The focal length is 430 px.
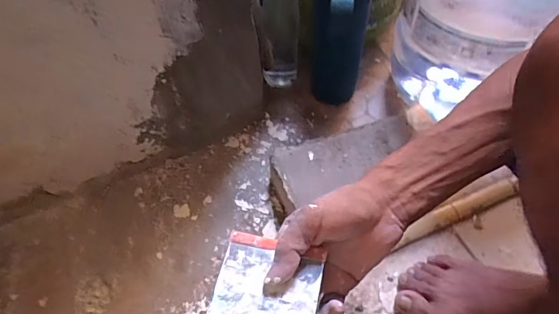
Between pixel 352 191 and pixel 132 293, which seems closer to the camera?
pixel 352 191

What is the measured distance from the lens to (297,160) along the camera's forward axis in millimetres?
594

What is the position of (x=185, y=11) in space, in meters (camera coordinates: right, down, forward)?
(-0.110, -0.170, 0.489)

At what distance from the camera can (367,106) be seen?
0.729 meters

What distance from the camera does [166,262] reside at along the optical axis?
585mm

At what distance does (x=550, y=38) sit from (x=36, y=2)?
0.433 meters

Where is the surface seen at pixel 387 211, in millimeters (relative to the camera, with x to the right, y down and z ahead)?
(87, 44, 352)

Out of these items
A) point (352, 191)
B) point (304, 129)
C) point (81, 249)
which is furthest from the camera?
point (304, 129)

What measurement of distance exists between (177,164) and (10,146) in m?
0.226

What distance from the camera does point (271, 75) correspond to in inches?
30.04

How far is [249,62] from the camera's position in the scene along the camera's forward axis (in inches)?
24.64

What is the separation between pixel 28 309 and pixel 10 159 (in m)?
0.193

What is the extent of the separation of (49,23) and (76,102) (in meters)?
0.116

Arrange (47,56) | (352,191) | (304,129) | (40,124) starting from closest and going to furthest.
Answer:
(352,191) < (47,56) < (40,124) < (304,129)

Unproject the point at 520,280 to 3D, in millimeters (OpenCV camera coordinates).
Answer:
(281, 144, 515)

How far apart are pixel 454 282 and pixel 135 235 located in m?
0.426

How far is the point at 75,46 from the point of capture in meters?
0.465

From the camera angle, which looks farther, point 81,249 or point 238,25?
point 81,249

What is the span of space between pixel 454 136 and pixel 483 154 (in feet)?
0.101

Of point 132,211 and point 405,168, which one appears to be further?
point 132,211

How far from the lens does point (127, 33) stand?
0.478 meters

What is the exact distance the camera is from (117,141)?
1.968ft

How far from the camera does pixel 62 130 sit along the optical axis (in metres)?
0.546
